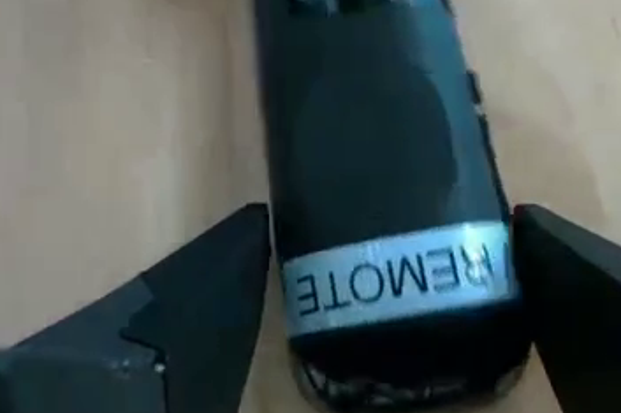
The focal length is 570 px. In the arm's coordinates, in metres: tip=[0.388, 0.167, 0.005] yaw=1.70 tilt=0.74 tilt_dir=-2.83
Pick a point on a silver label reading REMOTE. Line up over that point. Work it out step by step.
Silver label reading REMOTE: at (396, 282)
Where the gripper would land: (405, 236)
Offset right in the picture ~ 0.000 m
Offset up in the picture ~ -0.011 m
Picture right, in the arm's axes = (cos(yaw), sin(yaw)) = (cos(1.70), sin(1.70)) = (-0.129, 0.992)
Picture up, in the arm's axes = (-sin(yaw), cos(yaw)) = (-0.992, -0.129)
Move = offset right * picture right + offset up * picture up = 0.000 * (-0.129, 0.992) + (-0.011) * (-0.992, -0.129) = (0.011, 0.001) m
Goal = tip + move = (0.388, 0.167) + (0.011, 0.001) = (0.399, 0.168) m
Distance to move = sqrt(0.011**2 + 0.001**2) = 0.011 m
Lined up before the move (within 0.02 m)? 0.011 < 0.02, so yes
